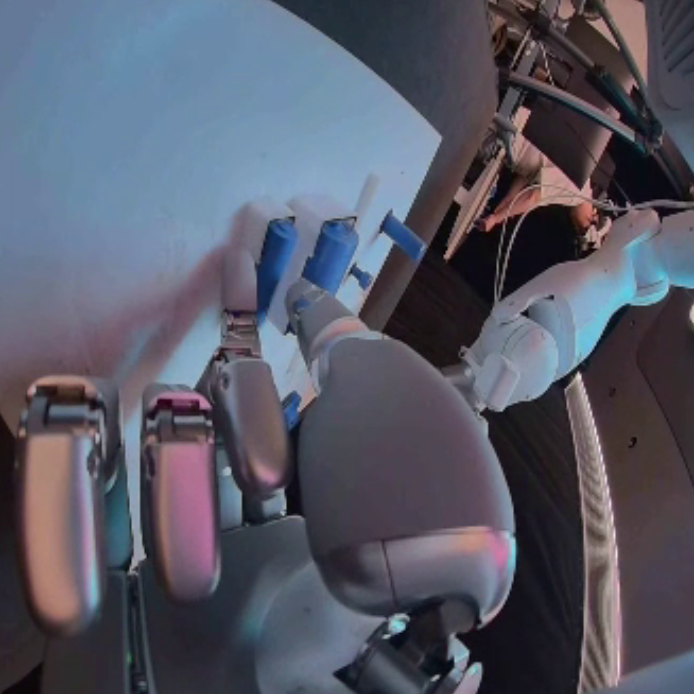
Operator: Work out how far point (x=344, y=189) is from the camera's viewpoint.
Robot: 17.7 centimetres
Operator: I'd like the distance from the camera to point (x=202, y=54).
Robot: 6.0 centimetres
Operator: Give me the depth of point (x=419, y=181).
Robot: 30.5 centimetres
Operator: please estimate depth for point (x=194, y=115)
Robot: 7.0 centimetres
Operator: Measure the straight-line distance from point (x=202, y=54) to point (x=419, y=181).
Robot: 28.5 centimetres
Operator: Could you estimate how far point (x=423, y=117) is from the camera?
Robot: 22.5 centimetres
